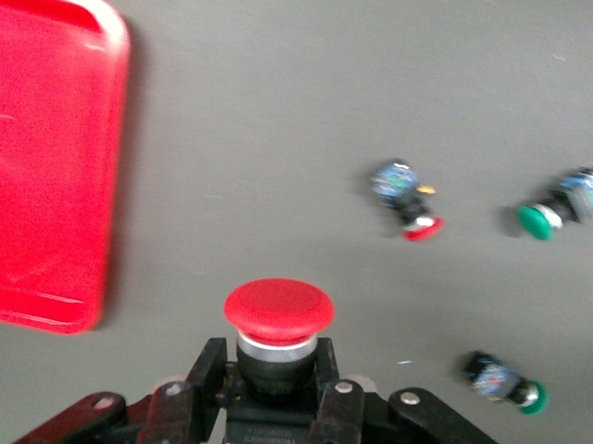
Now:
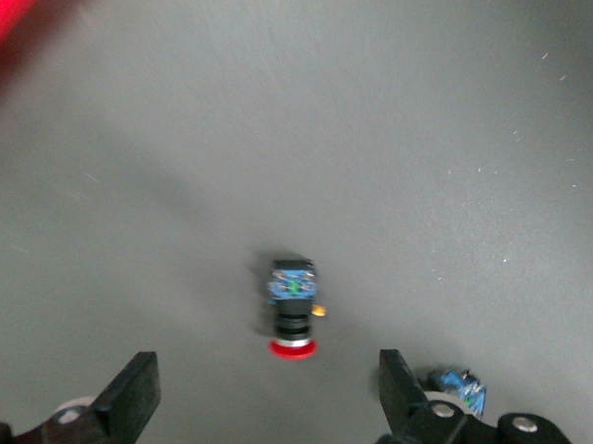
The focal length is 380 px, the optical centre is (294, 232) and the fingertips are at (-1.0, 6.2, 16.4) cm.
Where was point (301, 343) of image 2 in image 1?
[425, 221]
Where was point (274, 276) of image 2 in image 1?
[374, 182]
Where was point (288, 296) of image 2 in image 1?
[395, 190]
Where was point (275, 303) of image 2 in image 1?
[390, 202]
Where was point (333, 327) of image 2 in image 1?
[445, 197]
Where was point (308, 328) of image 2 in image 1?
[424, 208]
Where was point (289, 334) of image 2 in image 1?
[413, 219]
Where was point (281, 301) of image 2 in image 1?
[393, 197]
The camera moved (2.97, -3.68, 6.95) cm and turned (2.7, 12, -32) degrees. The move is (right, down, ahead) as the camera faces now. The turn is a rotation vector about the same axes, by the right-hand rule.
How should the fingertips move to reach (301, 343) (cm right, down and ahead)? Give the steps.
Same point in image 1: (425, 221)
Lens distortion: small
With the camera's turn undone = (425, 221) rotated by (-2.7, -12, 32) degrees = (327, 285)
Shift in y = 285 − 343 = -58 px
Pixels from centre = 285 − 232 = 53 px
Depth = (focal length × move down − pixels from centre × move ahead) / shift = (380 × (-3.68) − 53 × 6.95) / (-58) = (-1398.4 − 368.35) / (-58) = -1766.75 / (-58) = 30.5 cm
Right of the camera = (x − centre x) × depth / focal length = (301 − 294) × 30.5 / 380 = 0.6 cm
Down from the camera = (y − centre y) × depth / focal length = (343 − 232) × 30.5 / 380 = 8.9 cm
From the fingertips = (right, down, depth) − fingertips = (0.6, 8.9, 30.5) − (-1.0, 6.2, 16.4) = (1.6, 2.7, 14.1) cm
Is that point where the fingertips would close? no
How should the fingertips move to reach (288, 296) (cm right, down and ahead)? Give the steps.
Same point in image 1: (395, 190)
Lens distortion: small
With the camera's turn undone = (395, 190) rotated by (-2.7, -12, 32) degrees = (319, 245)
Shift in y = 245 − 296 = -51 px
Pixels from centre = 245 − 232 = 13 px
Depth = (focal length × move down − pixels from centre × move ahead) / shift = (380 × (-3.68) − 13 × 6.95) / (-51) = (-1398.4 − 90.35) / (-51) = -1488.75 / (-51) = 29.2 cm
Right of the camera = (x − centre x) × depth / focal length = (288 − 294) × 29.2 / 380 = -0.5 cm
Down from the camera = (y − centre y) × depth / focal length = (296 − 232) × 29.2 / 380 = 4.9 cm
From the fingertips = (right, down, depth) − fingertips = (-0.5, 4.9, 29.2) − (-1.0, 6.2, 16.4) = (0.5, -1.3, 12.8) cm
Is that point where the fingertips would close? no
